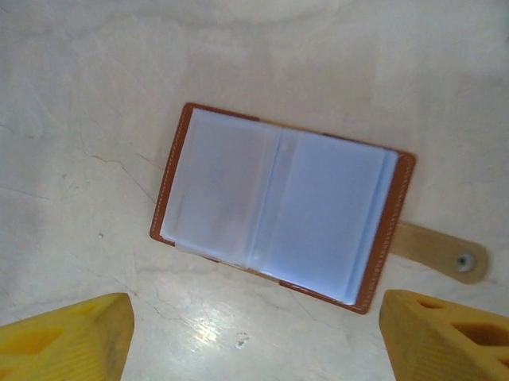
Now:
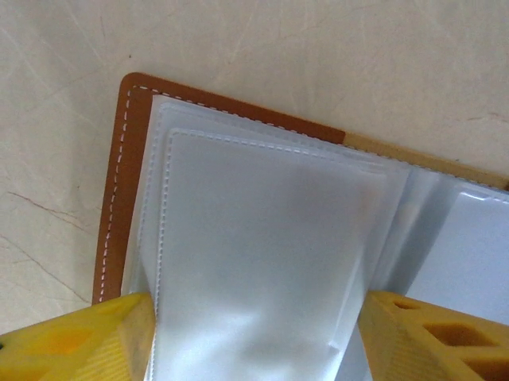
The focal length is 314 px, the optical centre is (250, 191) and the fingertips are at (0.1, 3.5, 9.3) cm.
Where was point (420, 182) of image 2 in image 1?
[286, 134]
